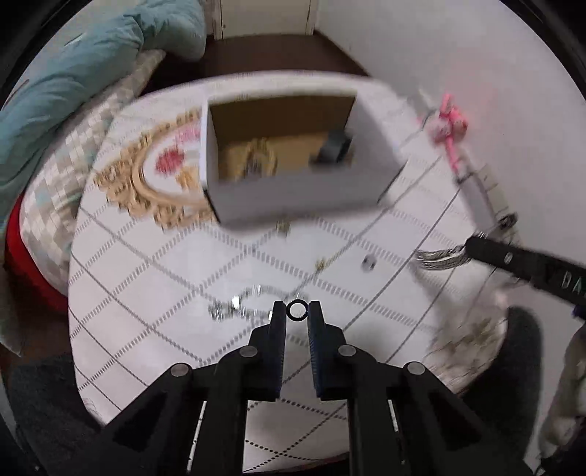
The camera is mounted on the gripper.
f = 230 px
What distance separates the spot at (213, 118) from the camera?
Approx. 21.2 cm
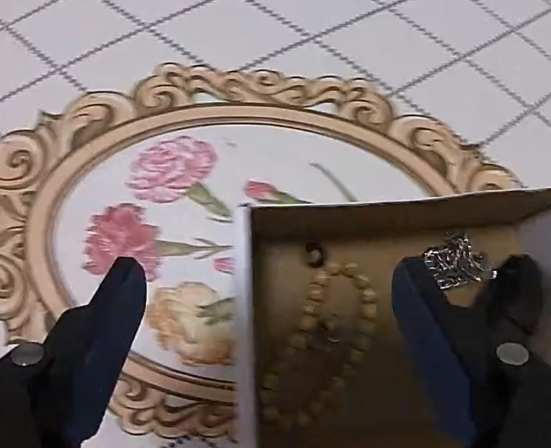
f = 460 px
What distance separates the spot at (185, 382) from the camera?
Approx. 22.6 cm
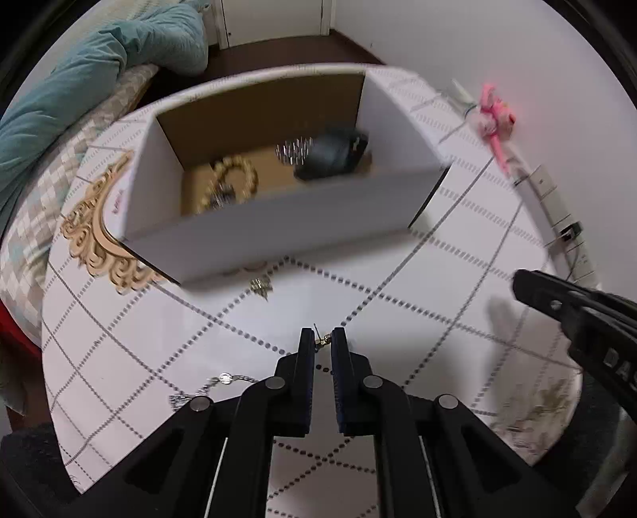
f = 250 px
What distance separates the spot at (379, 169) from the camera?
Approx. 18.7 cm
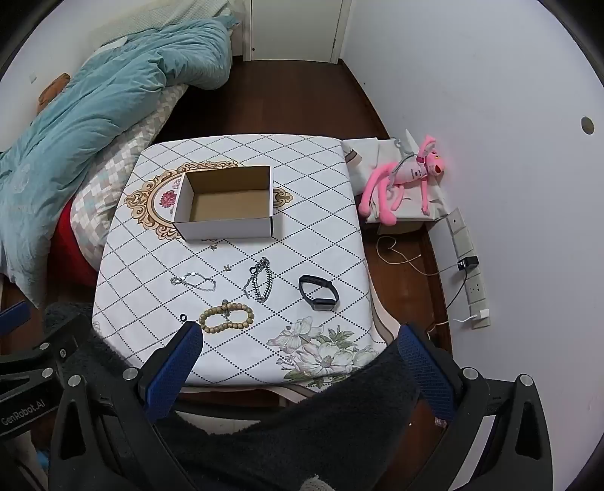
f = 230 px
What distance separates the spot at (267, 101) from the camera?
Approx. 131.1 cm
